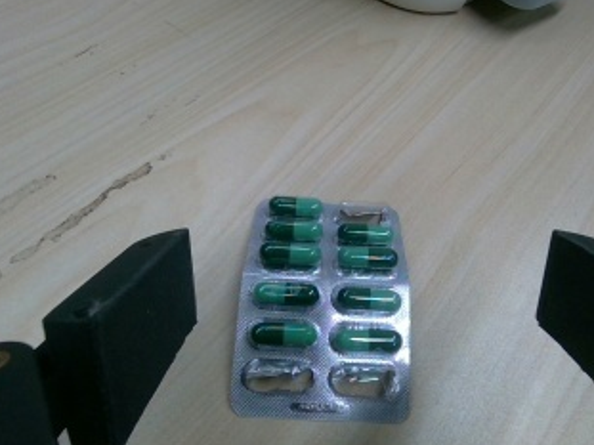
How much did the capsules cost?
Can't tell from the photo
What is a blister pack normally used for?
Holding and protecting individual pills
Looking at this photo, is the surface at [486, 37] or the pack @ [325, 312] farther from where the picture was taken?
The farther one is the surface at [486, 37].
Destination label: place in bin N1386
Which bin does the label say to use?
N1386
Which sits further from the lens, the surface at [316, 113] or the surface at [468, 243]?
The surface at [316, 113], I'd say.
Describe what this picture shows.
A silver blister pack of green capsules, with some pockets empty, lies on a light wood-grain surface between two black gripper fingers.
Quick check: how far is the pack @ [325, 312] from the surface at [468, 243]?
Estimated: 6.9 centimeters.
